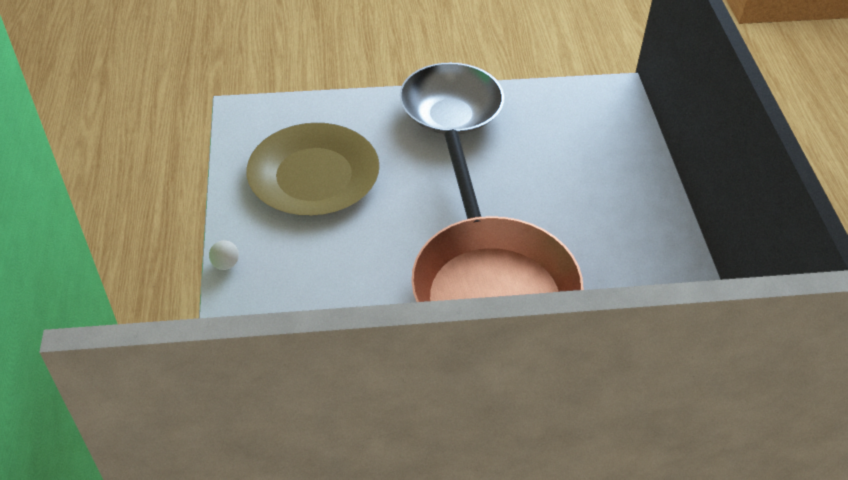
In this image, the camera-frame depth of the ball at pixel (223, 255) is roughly 4.5 ft.
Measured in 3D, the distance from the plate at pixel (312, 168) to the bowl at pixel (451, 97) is 0.9 ft.
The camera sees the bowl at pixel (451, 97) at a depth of 5.4 ft.
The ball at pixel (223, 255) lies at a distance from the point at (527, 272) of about 1.4 ft.
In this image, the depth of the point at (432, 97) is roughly 5.4 ft.
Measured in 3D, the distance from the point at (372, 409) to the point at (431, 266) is 2.0 ft.
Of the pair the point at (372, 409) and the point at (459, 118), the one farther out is the point at (459, 118).
